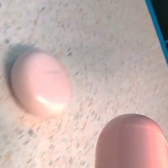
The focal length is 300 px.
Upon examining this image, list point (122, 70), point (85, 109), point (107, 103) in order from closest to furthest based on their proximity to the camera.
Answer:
point (85, 109), point (107, 103), point (122, 70)

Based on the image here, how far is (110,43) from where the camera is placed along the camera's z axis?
1.210 feet

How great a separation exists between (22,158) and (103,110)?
120mm

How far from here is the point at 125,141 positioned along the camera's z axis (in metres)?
0.07

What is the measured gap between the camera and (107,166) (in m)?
0.07

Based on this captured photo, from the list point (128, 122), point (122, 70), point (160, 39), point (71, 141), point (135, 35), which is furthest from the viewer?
point (160, 39)

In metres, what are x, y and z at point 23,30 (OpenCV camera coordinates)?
(-0.046, -0.041, 0.244)

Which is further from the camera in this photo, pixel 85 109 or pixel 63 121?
pixel 85 109

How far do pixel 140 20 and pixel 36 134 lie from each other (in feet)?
1.16

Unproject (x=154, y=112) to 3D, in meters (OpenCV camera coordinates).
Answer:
(0.100, 0.040, 0.407)

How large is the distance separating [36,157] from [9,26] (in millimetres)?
99

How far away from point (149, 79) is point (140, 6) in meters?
0.16

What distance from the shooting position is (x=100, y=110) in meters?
0.29

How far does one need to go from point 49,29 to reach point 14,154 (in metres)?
0.12

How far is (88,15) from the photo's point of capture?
1.147 ft

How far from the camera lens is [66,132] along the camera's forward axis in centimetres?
23.8

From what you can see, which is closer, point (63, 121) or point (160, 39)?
point (63, 121)

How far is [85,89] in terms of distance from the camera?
0.28 metres

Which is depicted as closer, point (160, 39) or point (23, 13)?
point (23, 13)

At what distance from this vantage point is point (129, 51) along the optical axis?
16.22 inches

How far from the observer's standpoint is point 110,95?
31.9cm

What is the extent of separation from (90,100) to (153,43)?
27.5 cm

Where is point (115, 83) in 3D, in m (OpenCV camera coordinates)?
(0.037, 0.000, 0.340)
